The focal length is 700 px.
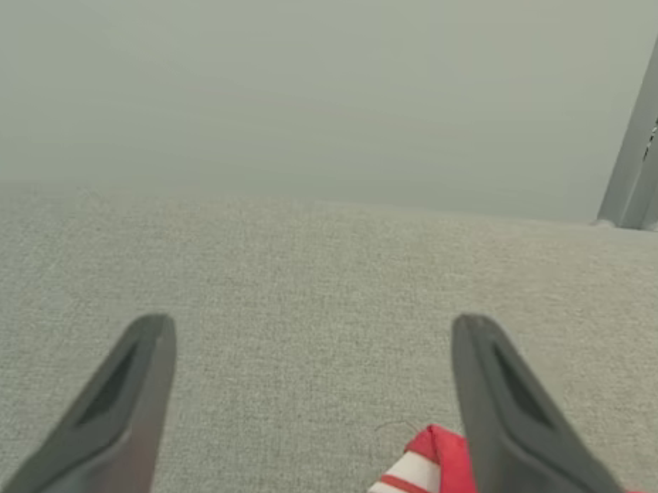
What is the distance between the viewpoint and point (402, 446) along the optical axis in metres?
0.270

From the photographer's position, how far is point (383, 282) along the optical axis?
38.0 cm

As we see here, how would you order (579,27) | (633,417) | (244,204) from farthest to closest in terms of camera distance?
(579,27) → (244,204) → (633,417)

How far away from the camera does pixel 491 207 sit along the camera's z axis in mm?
839

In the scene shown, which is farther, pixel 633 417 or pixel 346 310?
pixel 346 310

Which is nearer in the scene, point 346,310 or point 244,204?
point 346,310

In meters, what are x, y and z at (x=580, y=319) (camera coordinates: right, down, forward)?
(0.131, 0.038, 0.365)

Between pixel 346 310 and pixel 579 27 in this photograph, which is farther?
pixel 579 27

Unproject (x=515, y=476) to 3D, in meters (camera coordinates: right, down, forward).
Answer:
(0.022, 0.027, 0.079)

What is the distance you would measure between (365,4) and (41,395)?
57.7cm

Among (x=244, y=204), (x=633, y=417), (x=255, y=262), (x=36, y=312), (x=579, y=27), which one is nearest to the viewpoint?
(x=633, y=417)

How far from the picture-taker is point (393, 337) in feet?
1.093

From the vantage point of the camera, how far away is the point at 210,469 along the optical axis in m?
0.251

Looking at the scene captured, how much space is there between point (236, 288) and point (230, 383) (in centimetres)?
7.7

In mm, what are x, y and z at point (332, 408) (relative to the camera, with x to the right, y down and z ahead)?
(2, 68, 285)

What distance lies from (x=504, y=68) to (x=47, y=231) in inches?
21.17

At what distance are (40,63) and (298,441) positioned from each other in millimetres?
641

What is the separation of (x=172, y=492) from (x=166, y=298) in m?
0.128

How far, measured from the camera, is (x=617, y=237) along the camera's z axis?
1.600ft

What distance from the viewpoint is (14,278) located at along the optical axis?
1.181ft

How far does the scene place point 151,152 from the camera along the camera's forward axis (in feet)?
2.639

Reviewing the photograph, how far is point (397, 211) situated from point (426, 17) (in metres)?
0.337

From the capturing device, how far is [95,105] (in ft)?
2.554
